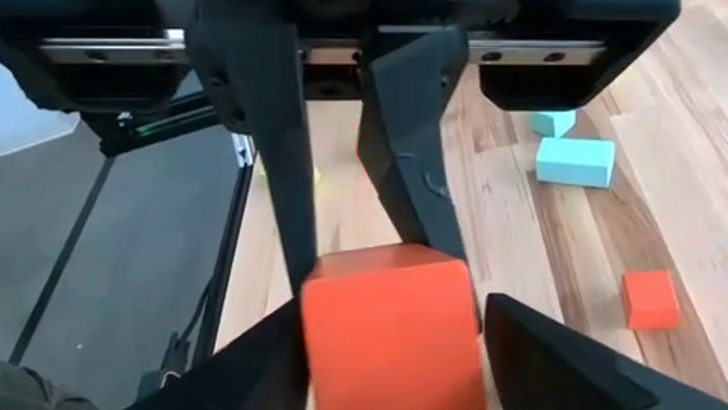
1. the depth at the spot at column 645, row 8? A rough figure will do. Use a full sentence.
The spot at column 645, row 8 sits 15 centimetres from the camera.
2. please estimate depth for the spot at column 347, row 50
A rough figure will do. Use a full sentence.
The z-distance from the camera to the spot at column 347, row 50 is 15 centimetres.
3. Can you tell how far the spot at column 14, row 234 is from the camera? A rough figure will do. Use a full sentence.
The estimated depth of the spot at column 14, row 234 from the camera is 243 centimetres.
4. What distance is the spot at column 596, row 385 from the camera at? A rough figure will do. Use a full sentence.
Along the camera's viewing axis, the spot at column 596, row 385 is 7 centimetres out.
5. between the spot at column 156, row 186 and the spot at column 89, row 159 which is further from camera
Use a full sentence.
Of the two, the spot at column 156, row 186 and the spot at column 89, row 159, the farther is the spot at column 89, row 159.
